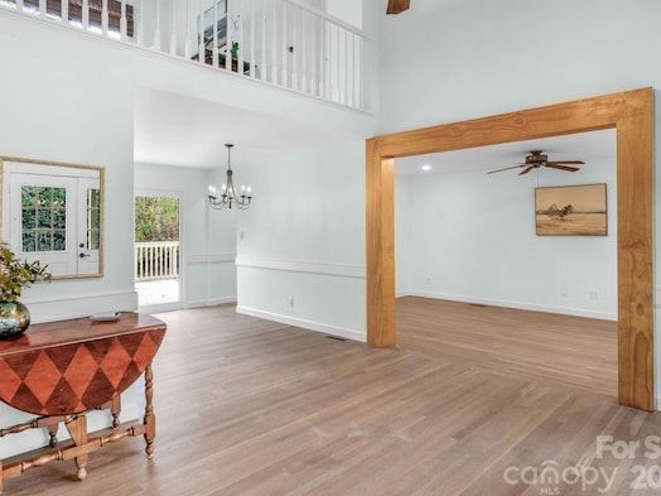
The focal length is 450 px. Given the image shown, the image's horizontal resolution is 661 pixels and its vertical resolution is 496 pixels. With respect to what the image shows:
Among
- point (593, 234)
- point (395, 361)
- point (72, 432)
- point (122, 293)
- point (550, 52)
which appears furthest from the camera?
point (593, 234)

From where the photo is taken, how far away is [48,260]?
8.20 ft

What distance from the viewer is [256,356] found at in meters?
4.21

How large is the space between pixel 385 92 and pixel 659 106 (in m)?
2.36

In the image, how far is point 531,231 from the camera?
660 cm

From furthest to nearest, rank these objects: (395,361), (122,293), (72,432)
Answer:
(395,361) > (122,293) > (72,432)

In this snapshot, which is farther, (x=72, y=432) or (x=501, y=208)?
(x=501, y=208)

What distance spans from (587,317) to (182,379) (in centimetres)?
525

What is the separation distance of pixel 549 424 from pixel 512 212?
4.56 meters

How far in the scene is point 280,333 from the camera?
201 inches

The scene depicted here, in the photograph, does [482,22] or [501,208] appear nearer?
[482,22]

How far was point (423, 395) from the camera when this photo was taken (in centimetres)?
325

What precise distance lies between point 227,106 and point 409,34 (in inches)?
82.7

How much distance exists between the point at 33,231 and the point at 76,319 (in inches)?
21.4

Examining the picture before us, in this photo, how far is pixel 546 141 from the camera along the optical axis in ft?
16.2

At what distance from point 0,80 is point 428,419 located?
122 inches

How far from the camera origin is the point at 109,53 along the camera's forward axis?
270 centimetres

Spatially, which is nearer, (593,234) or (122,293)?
(122,293)

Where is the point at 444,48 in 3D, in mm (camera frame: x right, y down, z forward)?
(1044, -1827, 4074)

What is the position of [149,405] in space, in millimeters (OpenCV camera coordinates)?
(-977, 849, 2403)

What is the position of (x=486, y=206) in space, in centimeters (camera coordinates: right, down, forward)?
(246, -66, 708)

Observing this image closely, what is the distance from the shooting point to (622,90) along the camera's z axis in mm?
3097

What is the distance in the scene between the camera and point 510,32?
3.64m
